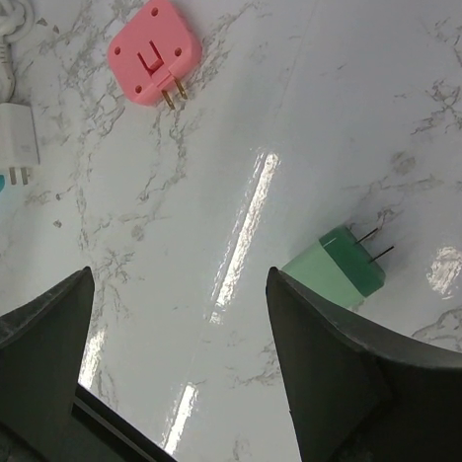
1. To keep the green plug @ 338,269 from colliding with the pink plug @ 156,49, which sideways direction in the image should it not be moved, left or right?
Left.
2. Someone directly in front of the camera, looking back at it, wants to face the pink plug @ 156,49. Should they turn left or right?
Right.
